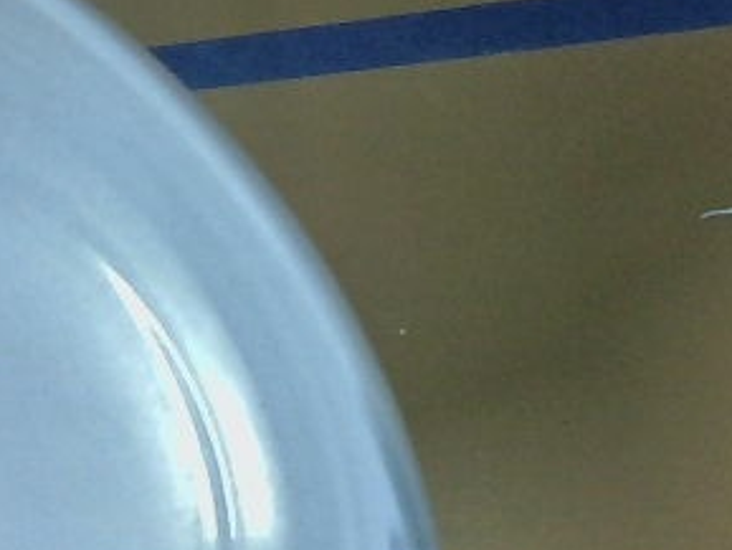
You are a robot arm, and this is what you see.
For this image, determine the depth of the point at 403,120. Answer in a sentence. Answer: Relative to the camera, the point at 403,120 sits at a depth of 0.233 meters.
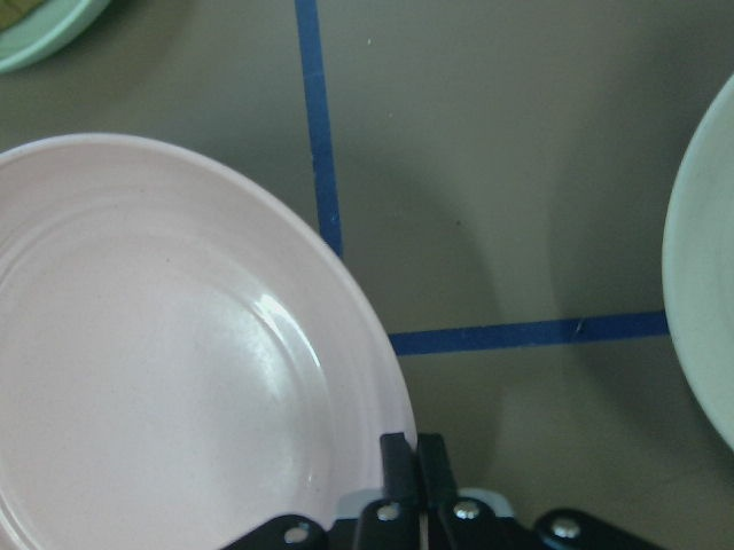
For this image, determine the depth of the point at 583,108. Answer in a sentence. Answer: Relative to the camera, the point at 583,108 sits at a depth of 0.212 meters.
